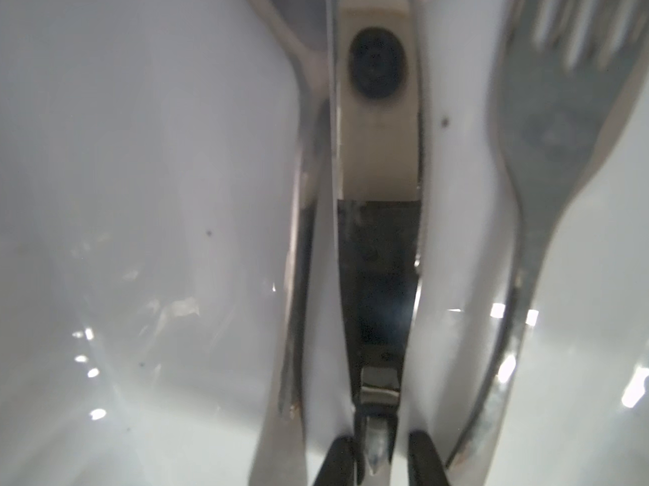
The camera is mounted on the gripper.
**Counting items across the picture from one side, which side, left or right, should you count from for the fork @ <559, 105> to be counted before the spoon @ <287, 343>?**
right

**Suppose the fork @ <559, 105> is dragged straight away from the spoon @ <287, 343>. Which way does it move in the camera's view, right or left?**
right

